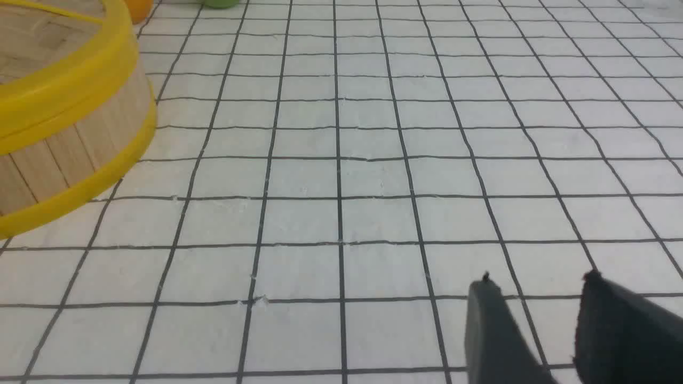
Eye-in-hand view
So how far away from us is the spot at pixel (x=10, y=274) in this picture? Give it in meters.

The camera is 0.264 m from the spot at pixel (x=10, y=274).

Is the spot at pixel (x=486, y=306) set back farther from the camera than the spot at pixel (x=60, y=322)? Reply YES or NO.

NO

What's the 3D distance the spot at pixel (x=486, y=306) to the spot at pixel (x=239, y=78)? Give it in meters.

It comes to 0.362 m.

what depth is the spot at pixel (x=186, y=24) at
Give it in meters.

Roughly 0.502 m from the viewpoint.

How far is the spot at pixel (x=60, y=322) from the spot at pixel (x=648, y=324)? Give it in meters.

Best guess: 0.252 m.

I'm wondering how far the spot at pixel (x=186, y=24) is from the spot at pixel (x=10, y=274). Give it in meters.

roughly 0.324 m

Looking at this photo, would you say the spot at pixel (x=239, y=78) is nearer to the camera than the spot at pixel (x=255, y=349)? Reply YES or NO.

NO

